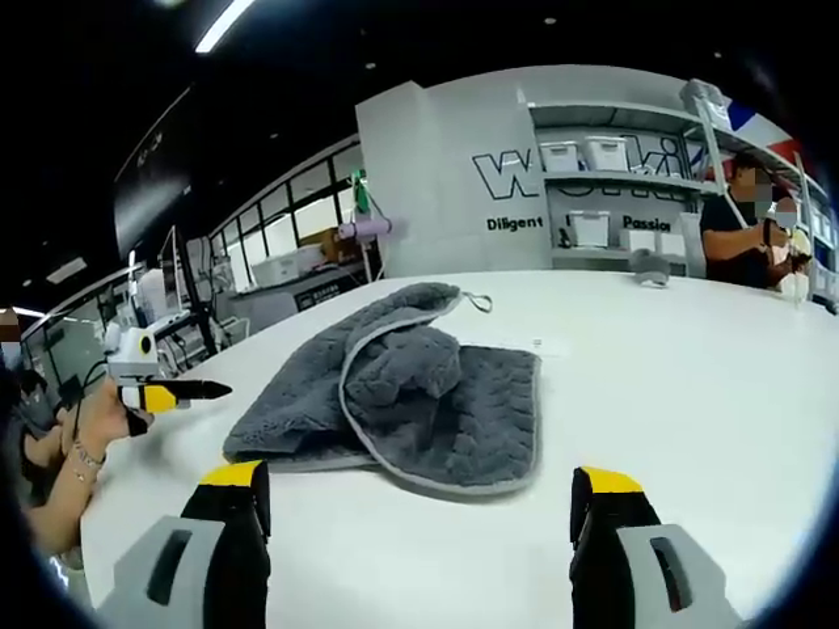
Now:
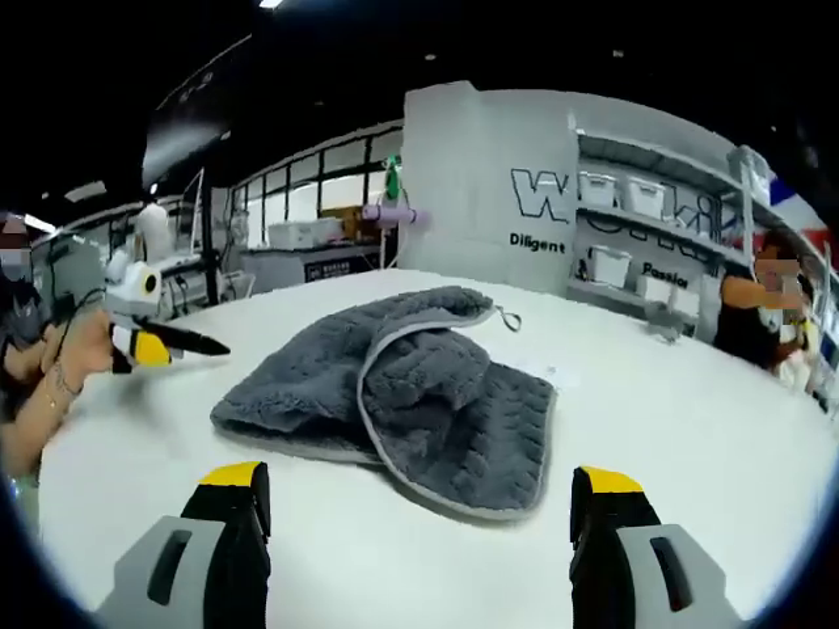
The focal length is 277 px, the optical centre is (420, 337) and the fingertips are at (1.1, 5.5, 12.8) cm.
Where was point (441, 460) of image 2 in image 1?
[432, 448]
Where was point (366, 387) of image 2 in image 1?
[347, 394]
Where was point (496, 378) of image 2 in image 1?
[479, 360]
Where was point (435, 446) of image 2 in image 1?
[424, 436]
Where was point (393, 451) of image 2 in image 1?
[385, 448]
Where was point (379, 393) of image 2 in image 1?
[360, 398]
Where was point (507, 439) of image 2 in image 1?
[496, 416]
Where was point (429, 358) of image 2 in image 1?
[397, 355]
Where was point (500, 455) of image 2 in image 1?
[489, 432]
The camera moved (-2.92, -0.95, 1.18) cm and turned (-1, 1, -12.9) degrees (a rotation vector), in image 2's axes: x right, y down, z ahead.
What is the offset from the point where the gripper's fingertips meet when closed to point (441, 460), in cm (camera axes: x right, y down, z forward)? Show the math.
Same point in image 1: (432, 448)
Lens distortion: too large to triangulate
Depth by eye: about 19.1 cm
Right of the camera: about 1.6 cm
Down from the camera: about 9.1 cm
Offset = (right, down, depth) - fingertips = (1.6, 9.1, 19.1) - (1.1, 5.5, 12.8) = (0.5, 3.6, 6.3) cm
If I closed now, would that point be between the fingertips? no
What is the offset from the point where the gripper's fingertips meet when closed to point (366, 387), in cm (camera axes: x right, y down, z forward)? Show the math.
Same point in image 1: (347, 394)
Lens distortion: too large to triangulate
Depth by eye: about 19.7 cm
Right of the camera = (x - centre x) * depth / focal length = (366 - 420) * 19.7 / 277 = -3.8 cm
Down from the camera = (y - centre y) * depth / focal length = (387 - 337) * 19.7 / 277 = 3.6 cm
Offset = (right, down, depth) - fingertips = (-3.8, 3.6, 19.7) - (1.1, 5.5, 12.8) = (-4.9, -1.9, 6.9) cm
If I closed now, would that point be between the fingertips? no
